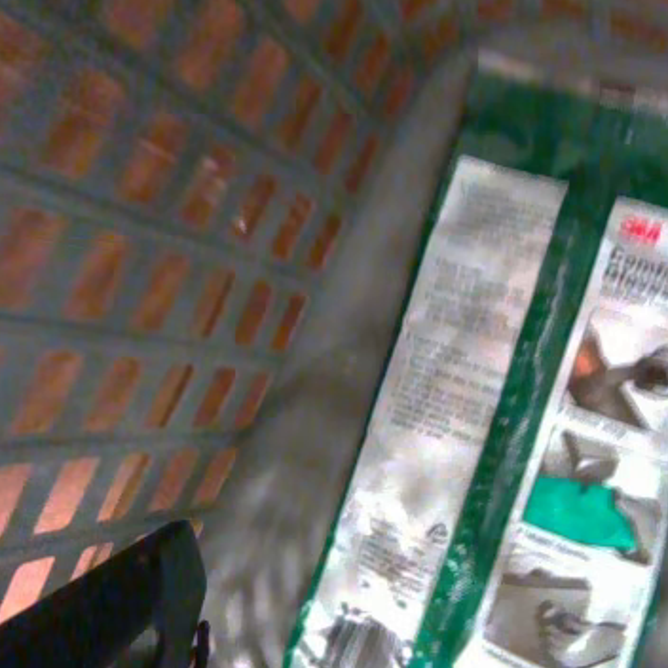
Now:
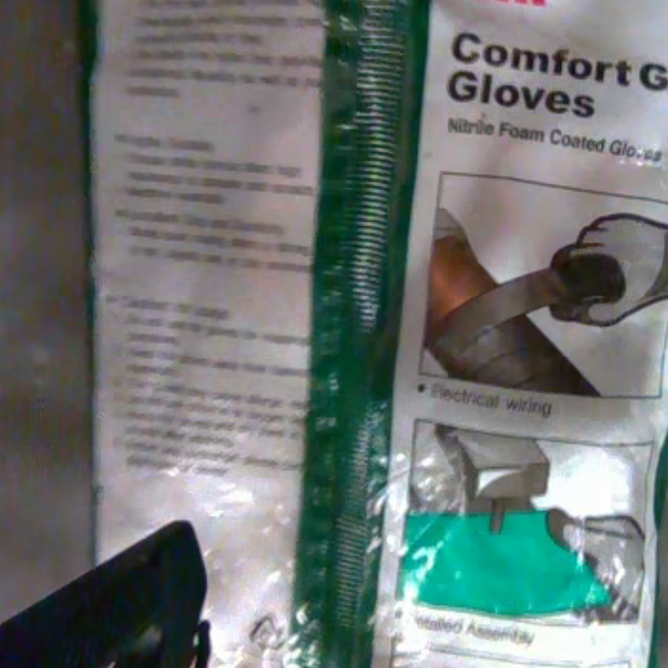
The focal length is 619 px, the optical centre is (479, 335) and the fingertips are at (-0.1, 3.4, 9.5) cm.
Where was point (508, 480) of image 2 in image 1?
[595, 466]
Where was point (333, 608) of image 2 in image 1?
[480, 524]
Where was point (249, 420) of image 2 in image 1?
[462, 411]
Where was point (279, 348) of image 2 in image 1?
[489, 377]
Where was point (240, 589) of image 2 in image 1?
[430, 504]
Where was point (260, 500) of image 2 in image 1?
[456, 456]
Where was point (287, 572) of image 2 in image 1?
[459, 500]
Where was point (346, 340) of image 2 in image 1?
[525, 379]
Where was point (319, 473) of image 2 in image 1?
[492, 447]
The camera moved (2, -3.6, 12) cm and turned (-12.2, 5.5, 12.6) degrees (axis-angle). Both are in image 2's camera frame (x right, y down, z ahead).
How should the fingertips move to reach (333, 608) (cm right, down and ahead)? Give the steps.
Match in image 1: (480, 524)
Lens distortion: small
Corrected for the turn = (480, 524) rotated by (12.2, -5.5, -12.6) degrees = (447, 390)
Disparity in y = 390 − 608 = -218 px
Pixels from centre = 390 − 335 = 55 px
Depth = (focal length × move down − pixels from centre × move ahead) / disparity = (619 × (-3.6) − 55 × 12) / (-218) = (-2228.4 − 660) / (-218) = -2888.4 / (-218) = 13.2 cm
Right of the camera = (x − centre x) × depth / focal length = (333 − 479) × 13.2 / 619 = -3.1 cm
Down from the camera = (y − centre y) × depth / focal length = (608 − 335) × 13.2 / 619 = 5.8 cm
Offset = (right, down, depth) − fingertips = (-3.1, 5.8, 13.2) − (-0.1, 3.4, 9.5) = (-3.0, 2.4, 3.7) cm
Between the fingers? no
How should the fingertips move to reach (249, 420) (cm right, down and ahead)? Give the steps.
Match in image 1: (462, 411)
Lens distortion: small
Corrected for the turn = (462, 411) rotated by (12.2, -5.5, -12.6) degrees = (405, 288)
Disparity in x = 405 − 249 = 156 px
Pixels from centre = 405 − 479 = -74 px
Depth = (focal length × move right − pixels from centre × move ahead) / disparity = (619 × 2 − (-74) × 12) / 156 = (1238 − (-888)) / 156 = 2126 / 156 = 13.6 cm
Right of the camera = (x − centre x) × depth / focal length = (249 − 479) × 13.6 / 619 = -5.1 cm
Down from the camera = (y − centre y) × depth / focal length = (420 − 335) × 13.6 / 619 = 1.9 cm
Offset = (right, down, depth) − fingertips = (-5.1, 1.9, 13.6) − (-0.1, 3.4, 9.5) = (-5.0, -1.5, 4.1) cm
Between the fingers? no
